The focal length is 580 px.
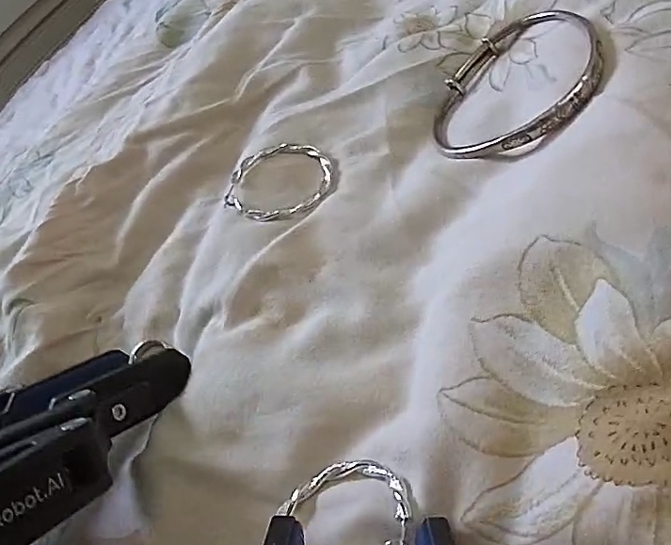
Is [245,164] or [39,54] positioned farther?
[39,54]

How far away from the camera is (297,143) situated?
0.747 feet

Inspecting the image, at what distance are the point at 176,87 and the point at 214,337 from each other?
0.156 m

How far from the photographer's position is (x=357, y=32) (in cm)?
27.0

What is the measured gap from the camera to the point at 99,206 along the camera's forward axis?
0.259 meters

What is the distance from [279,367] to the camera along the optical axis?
0.162 m

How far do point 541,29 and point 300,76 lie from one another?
0.111 metres

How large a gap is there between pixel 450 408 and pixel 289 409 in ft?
0.154

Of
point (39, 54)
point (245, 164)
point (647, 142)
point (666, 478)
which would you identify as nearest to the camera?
point (666, 478)

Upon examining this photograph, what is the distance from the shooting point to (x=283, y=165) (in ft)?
0.732

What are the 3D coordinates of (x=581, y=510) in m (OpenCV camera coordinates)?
(0.047, 0.044, 0.097)

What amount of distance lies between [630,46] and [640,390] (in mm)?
118

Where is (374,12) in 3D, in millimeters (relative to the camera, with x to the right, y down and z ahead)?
(18, -135, 279)

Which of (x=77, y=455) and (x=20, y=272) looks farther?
(x=20, y=272)

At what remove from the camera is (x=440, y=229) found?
166 mm

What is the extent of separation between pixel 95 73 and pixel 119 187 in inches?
15.34

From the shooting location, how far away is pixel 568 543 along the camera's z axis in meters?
0.094

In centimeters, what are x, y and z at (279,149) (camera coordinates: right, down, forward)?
(-2.2, -5.0, 22.9)

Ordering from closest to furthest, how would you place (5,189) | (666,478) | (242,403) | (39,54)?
(666,478), (242,403), (5,189), (39,54)

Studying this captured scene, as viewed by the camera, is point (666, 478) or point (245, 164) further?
point (245, 164)

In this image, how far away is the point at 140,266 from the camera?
0.774ft

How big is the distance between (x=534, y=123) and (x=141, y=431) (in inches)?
6.06

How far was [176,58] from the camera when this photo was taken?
0.386 metres
